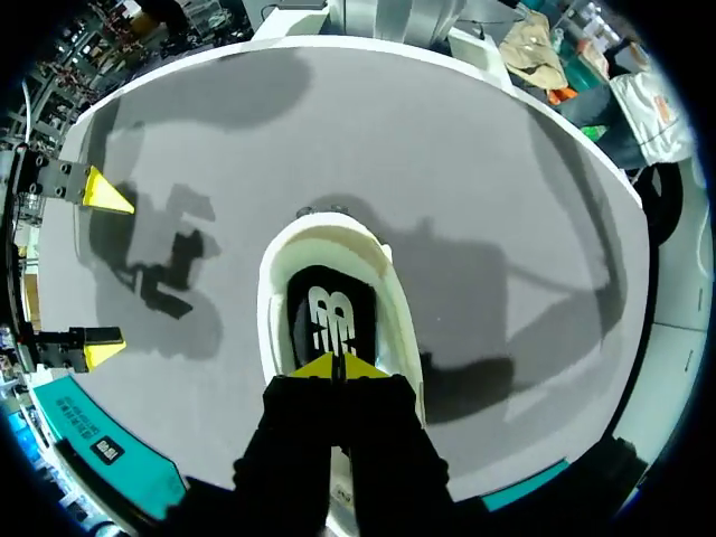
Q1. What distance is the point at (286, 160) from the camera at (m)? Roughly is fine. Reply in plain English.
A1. The depth is 0.20 m.

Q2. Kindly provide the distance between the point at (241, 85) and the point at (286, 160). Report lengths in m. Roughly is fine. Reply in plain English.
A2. Estimated: 0.14 m.

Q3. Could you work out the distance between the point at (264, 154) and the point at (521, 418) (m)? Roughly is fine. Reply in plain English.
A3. The distance is about 0.44 m.

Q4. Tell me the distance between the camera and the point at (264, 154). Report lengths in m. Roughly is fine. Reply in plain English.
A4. The camera is 0.20 m from the point at (264, 154).

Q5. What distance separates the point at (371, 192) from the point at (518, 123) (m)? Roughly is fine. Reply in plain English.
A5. It comes to 0.24 m.

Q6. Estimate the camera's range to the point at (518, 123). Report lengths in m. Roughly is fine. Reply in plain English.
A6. Depth: 0.21 m.

